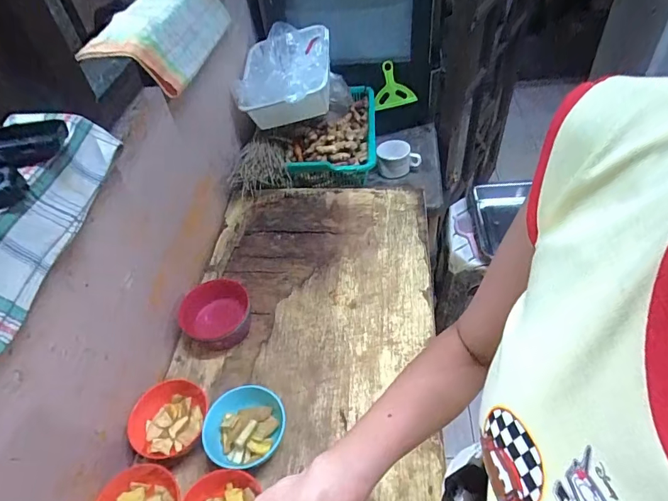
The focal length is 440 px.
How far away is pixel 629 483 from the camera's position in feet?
0.596

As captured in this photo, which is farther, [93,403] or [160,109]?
[160,109]

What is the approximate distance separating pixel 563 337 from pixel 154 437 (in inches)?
24.00

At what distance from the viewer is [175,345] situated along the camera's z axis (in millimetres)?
767

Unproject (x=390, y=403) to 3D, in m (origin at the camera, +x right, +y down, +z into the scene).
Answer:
(0.048, 0.128, 0.369)

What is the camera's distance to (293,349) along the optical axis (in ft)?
2.441

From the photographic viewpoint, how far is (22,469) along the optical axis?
1.481 ft

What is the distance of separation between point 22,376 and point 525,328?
48.3cm

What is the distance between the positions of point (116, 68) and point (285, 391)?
567 mm

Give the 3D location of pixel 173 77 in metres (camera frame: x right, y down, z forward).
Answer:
(-0.277, -0.299, 0.761)

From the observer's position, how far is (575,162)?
0.239m

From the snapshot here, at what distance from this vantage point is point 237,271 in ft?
2.859

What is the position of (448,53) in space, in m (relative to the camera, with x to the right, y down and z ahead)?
(0.329, -0.568, 1.266)

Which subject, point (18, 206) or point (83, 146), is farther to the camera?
point (83, 146)

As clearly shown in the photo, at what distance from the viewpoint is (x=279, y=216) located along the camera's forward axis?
966 mm

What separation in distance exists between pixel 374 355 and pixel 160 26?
2.354 ft

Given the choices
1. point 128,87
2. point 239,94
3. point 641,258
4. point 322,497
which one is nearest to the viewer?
point 641,258

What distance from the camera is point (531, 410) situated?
0.226 meters

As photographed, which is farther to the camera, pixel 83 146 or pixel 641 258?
pixel 83 146

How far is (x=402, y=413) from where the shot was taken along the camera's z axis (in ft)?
1.167

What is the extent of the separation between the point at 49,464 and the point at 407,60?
50.28 inches

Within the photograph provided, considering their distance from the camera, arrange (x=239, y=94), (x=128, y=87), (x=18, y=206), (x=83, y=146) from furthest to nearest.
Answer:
(x=239, y=94) > (x=128, y=87) > (x=83, y=146) > (x=18, y=206)

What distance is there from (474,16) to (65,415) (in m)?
1.278
